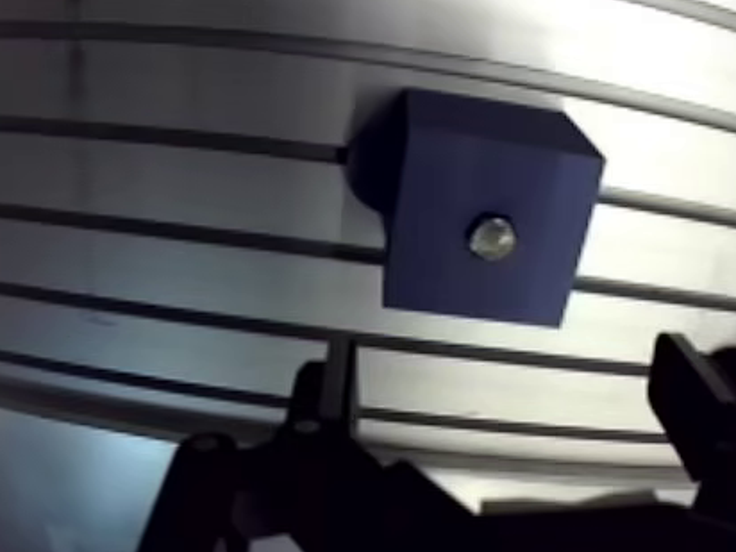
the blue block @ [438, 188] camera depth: 0.249 m
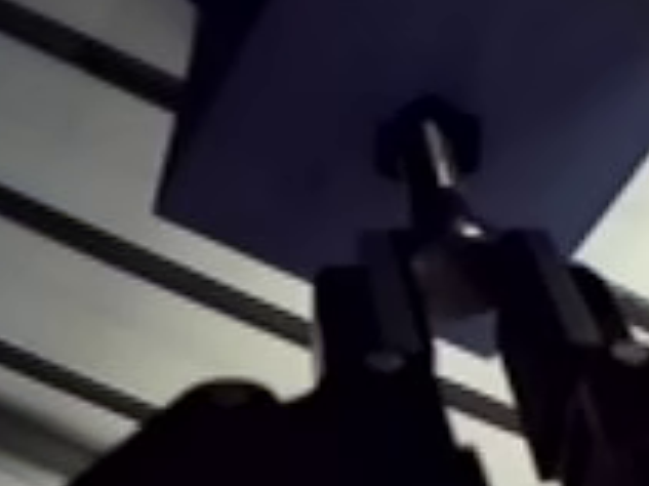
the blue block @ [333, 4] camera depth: 0.193 m
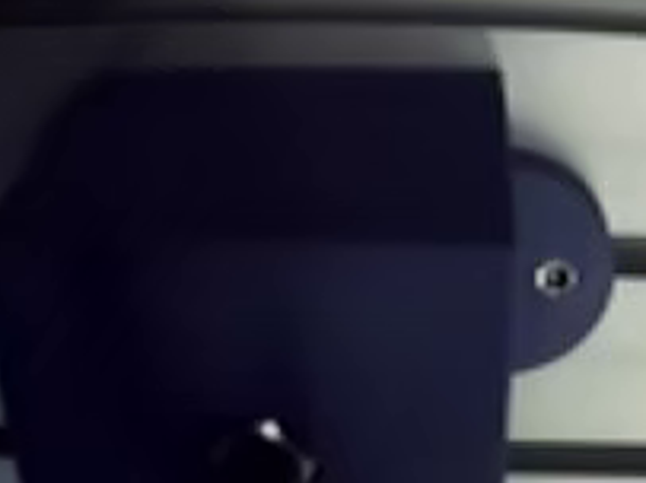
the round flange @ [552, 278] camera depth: 0.228 m
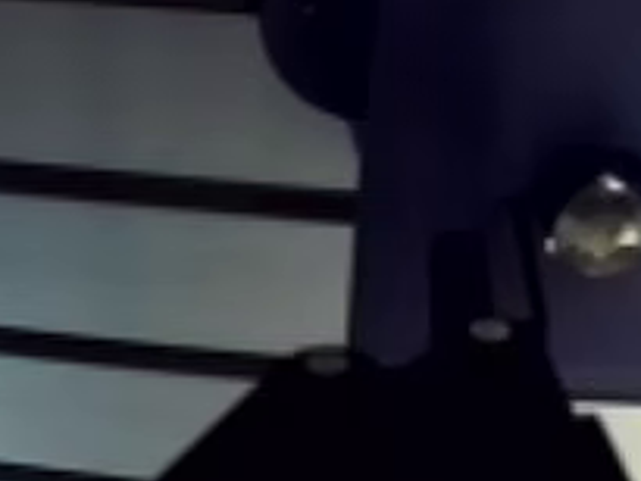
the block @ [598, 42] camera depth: 0.171 m
